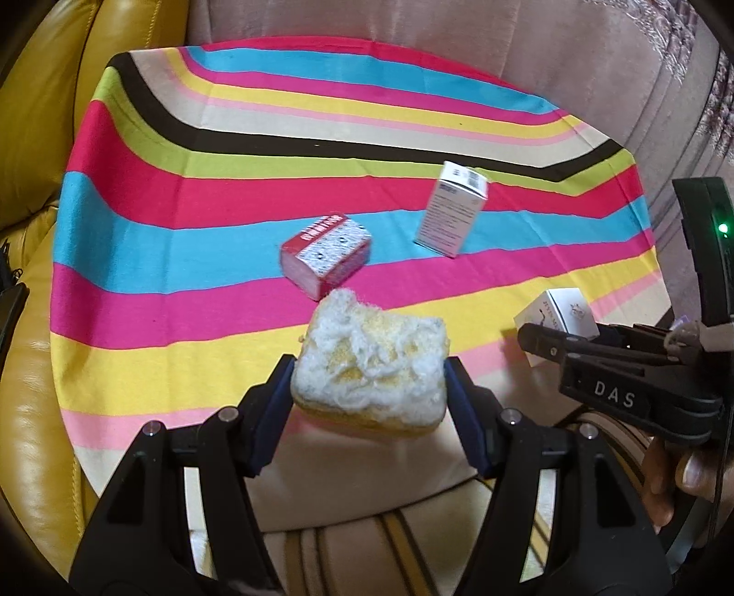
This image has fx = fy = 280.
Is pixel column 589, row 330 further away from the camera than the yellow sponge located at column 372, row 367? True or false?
True.
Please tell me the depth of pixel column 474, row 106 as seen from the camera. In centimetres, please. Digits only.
44.1
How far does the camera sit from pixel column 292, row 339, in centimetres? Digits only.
16.6
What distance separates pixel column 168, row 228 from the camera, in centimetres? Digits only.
18.5
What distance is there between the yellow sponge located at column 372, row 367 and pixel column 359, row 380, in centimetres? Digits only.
0.7
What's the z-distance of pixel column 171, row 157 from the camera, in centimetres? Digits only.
20.5
